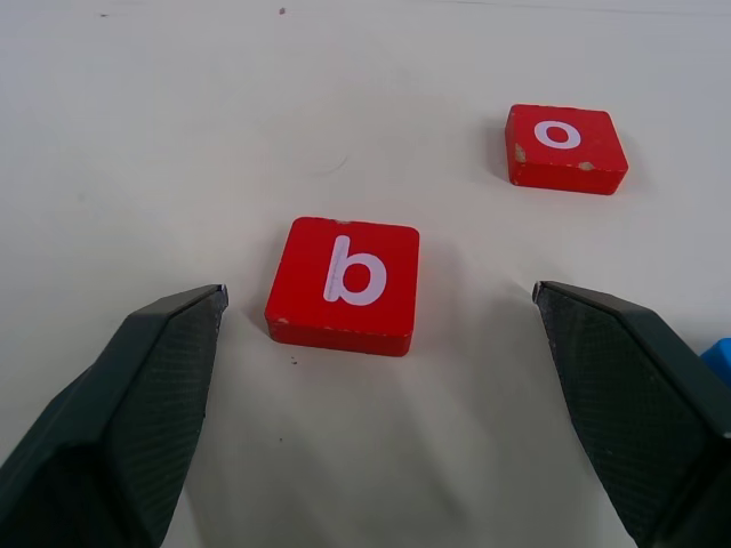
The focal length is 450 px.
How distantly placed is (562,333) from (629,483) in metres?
0.028

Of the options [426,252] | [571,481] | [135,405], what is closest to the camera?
[135,405]

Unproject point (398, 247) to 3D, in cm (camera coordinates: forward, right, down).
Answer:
(10.6, 0.9, -0.6)

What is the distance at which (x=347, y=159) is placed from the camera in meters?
0.141

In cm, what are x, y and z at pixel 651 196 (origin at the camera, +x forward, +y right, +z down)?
(13.2, 8.6, -2.3)

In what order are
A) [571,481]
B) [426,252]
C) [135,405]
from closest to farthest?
[135,405]
[571,481]
[426,252]

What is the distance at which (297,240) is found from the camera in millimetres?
107

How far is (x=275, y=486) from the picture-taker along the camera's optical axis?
0.086 m

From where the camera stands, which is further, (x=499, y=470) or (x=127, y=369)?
(x=499, y=470)

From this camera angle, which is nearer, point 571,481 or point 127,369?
point 127,369

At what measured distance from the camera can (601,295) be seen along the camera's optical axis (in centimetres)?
8.7

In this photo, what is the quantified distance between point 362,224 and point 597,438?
6.6cm

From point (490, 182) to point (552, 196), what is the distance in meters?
0.018

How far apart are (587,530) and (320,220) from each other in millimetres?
84

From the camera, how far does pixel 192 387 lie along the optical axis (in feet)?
0.257

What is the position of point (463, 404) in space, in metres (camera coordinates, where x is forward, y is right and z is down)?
(0.095, 0.022, 0.028)

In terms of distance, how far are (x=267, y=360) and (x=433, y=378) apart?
37mm

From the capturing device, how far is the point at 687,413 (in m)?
0.058

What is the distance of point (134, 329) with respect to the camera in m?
0.070

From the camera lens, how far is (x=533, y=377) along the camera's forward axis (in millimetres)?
99

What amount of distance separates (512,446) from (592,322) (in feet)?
0.098

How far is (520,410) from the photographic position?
0.094 meters

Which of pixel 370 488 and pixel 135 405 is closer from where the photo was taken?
pixel 135 405
